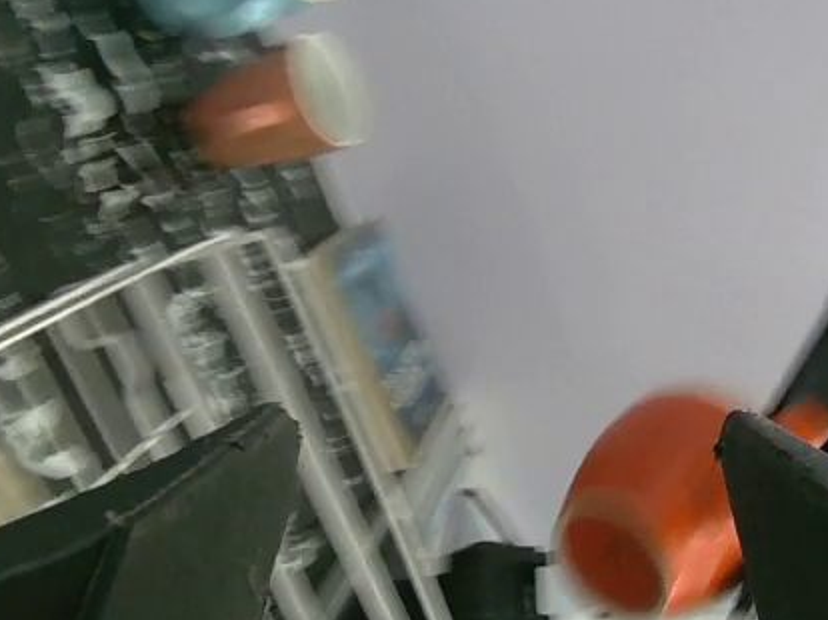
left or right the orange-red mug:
Right
